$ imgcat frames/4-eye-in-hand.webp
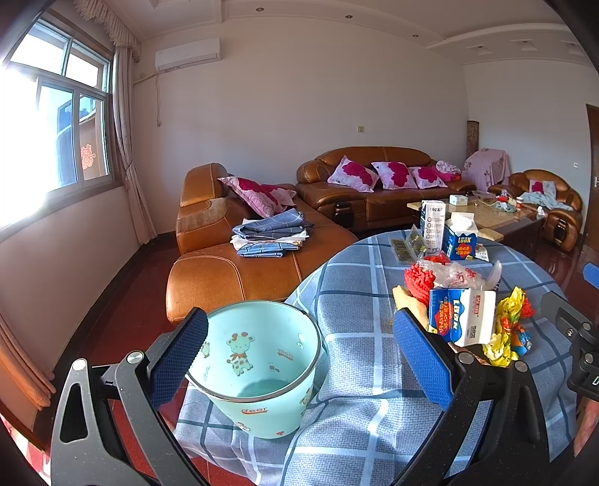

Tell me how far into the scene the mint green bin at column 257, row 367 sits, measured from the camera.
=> It's about 0.46 meters away.
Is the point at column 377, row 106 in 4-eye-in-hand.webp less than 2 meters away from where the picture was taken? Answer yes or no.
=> no
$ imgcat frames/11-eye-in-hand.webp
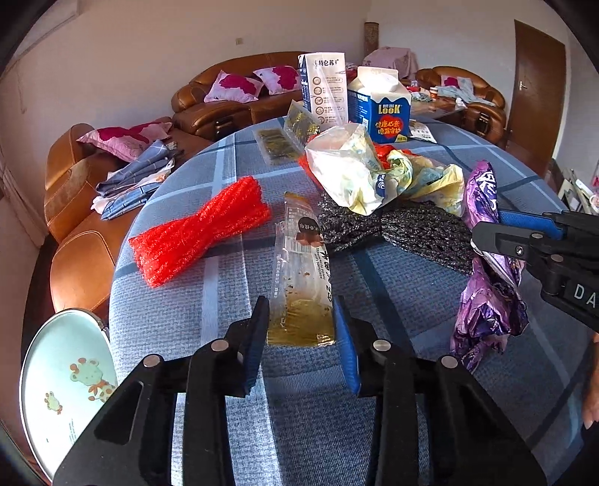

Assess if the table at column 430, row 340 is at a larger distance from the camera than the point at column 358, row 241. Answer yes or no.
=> no
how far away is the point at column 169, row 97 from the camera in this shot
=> About 1.74 meters from the camera.
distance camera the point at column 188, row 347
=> 0.11 meters or so.
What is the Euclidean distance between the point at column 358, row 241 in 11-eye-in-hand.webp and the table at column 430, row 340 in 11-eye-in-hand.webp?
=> approx 0.08 meters
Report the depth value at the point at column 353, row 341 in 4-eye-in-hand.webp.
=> I'd say 0.29 meters.
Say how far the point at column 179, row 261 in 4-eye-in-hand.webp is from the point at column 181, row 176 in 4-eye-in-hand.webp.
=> Around 1.73 meters.
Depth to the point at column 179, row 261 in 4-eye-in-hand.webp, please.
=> It's 1.08 meters away.
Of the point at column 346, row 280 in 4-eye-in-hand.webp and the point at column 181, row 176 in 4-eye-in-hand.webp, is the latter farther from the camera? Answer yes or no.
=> yes
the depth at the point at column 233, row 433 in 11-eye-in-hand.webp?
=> Depth: 0.08 meters.
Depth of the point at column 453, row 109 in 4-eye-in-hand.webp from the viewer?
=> About 2.93 meters.
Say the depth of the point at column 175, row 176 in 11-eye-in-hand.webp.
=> 0.26 meters or so.
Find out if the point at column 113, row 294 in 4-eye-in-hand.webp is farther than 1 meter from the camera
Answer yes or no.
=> yes
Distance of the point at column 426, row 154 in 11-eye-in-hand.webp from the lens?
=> About 0.25 meters from the camera.
